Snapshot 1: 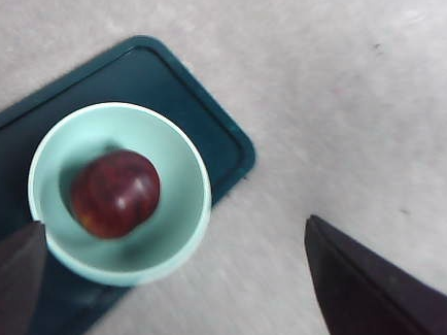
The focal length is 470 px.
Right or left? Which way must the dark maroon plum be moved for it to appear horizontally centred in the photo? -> right
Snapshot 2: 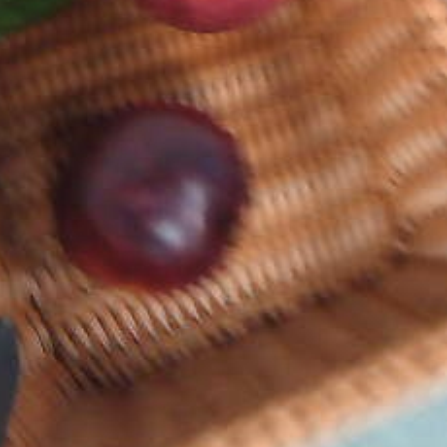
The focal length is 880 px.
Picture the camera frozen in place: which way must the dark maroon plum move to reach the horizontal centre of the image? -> right
